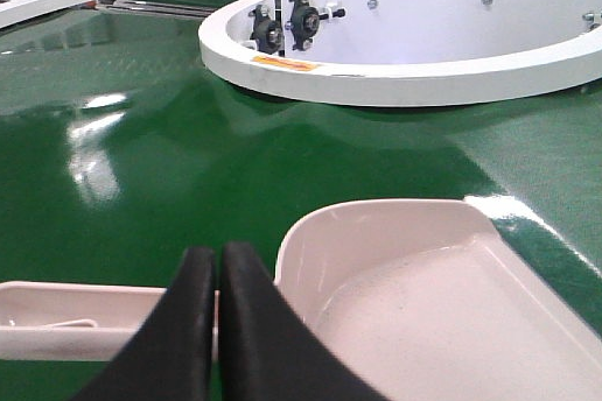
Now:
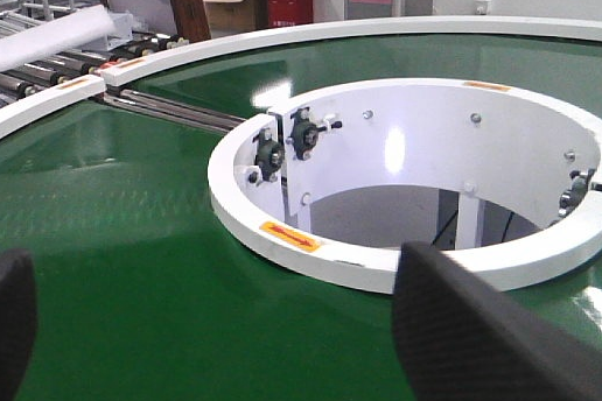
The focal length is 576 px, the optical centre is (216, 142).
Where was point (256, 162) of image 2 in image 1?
[252, 38]
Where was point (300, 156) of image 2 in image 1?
[300, 46]
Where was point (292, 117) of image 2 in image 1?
[291, 0]
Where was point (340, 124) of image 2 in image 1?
[342, 12]
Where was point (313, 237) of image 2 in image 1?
[309, 62]
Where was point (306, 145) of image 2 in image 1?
[306, 30]
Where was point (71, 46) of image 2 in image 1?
out of view
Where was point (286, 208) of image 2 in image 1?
hidden
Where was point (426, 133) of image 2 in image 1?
[434, 21]
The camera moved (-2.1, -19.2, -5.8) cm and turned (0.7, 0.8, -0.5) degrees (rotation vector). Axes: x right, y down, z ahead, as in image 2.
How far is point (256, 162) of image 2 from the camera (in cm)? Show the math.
In image 1: (252, 38)
Lens distortion: small
Without the rotation = (252, 38) rotated by (-0.7, -0.8, 0.5) degrees = (245, 46)
Shift in y = 46 - 162 = -116 px
Pixels from centre = 46 - 142 = -96 px
Depth = (focal length · move down - pixels from centre · move ahead) / shift = (576 · (-19.2) - (-96) · (-5.8)) / (-116) = (-11059.2 - 556.8) / (-116) = -11616 / (-116) = 100.1 cm
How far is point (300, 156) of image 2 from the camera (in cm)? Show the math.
In image 1: (300, 46)
Lens distortion: small
Without the rotation = (300, 46) rotated by (-0.7, -0.8, 0.5) degrees = (292, 54)
Shift in y = 54 - 156 = -102 px
Pixels from centre = 54 - 142 = -88 px
Depth = (focal length · move down - pixels from centre · move ahead) / shift = (576 · (-19.2) - (-88) · (-5.8)) / (-102) = (-11059.2 - 510.4) / (-102) = -11569.6 / (-102) = 113.4 cm
